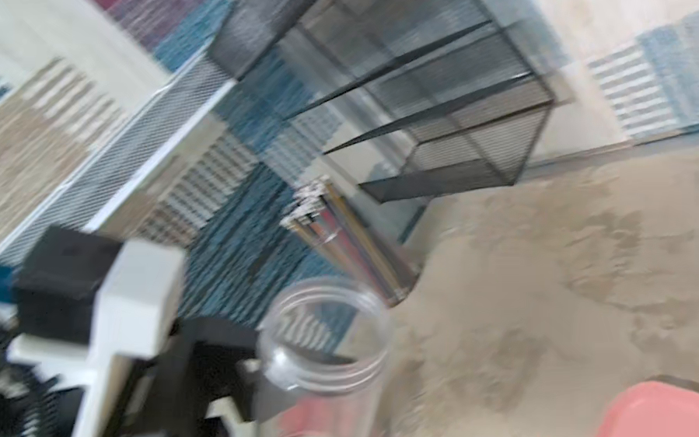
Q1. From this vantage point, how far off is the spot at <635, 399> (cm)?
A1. roughly 34.4 centimeters

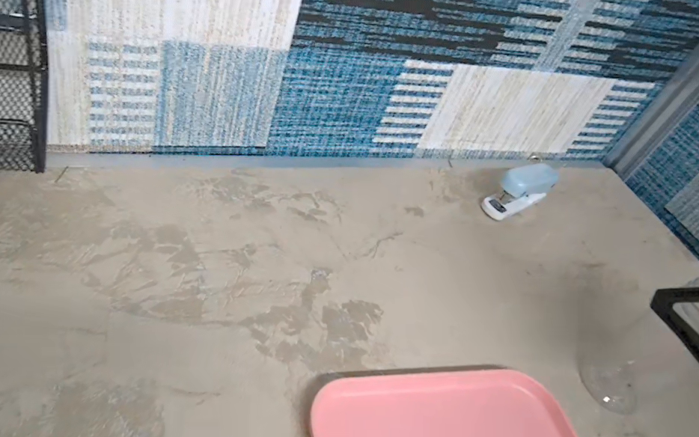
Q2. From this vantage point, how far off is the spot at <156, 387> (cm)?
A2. roughly 33.4 centimeters

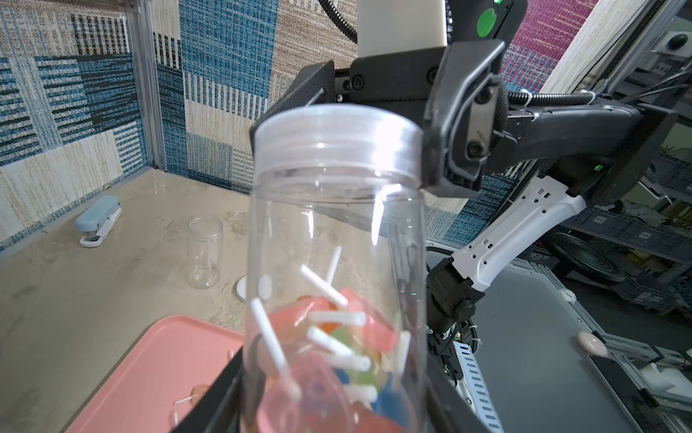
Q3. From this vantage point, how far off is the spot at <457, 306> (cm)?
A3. roughly 40.9 centimeters

